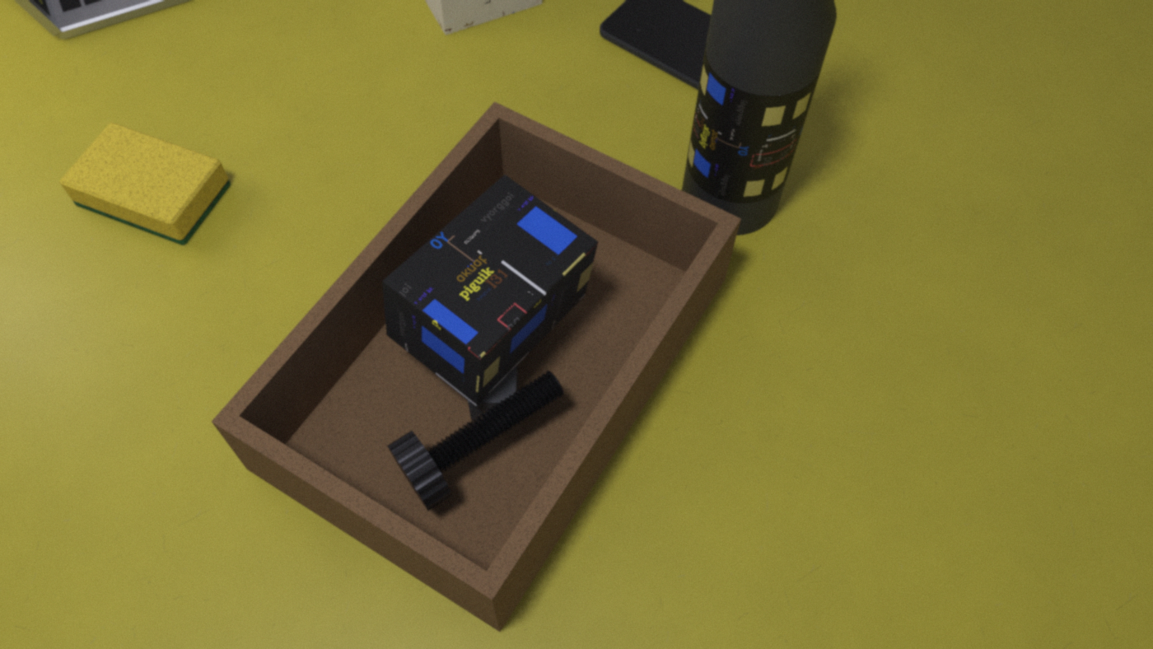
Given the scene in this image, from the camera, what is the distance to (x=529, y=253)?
1.987 feet

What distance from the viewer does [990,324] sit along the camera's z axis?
0.701 metres

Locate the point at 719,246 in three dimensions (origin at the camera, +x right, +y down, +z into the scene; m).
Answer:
(0.095, -0.052, 0.641)

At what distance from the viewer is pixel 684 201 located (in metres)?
0.659

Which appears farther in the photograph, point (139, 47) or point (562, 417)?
point (139, 47)

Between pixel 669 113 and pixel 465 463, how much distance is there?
346mm

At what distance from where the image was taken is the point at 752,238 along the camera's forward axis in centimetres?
73.7

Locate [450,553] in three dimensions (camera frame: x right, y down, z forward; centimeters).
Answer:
(-6.9, 12.6, 53.4)

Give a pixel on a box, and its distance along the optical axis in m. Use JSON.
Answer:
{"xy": [487, 288], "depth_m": 0.588}

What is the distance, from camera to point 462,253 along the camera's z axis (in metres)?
0.599

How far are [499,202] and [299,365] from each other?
16.3cm

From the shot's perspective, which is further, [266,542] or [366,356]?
[366,356]

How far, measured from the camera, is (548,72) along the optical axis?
2.697ft

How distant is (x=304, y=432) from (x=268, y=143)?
26.3 centimetres

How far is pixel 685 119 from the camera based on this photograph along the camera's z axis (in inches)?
31.38

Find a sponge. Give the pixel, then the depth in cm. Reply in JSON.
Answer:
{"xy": [147, 183], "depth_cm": 71.9}

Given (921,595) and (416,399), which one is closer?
(921,595)

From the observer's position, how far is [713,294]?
0.702 meters

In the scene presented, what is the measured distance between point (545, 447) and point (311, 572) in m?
0.167
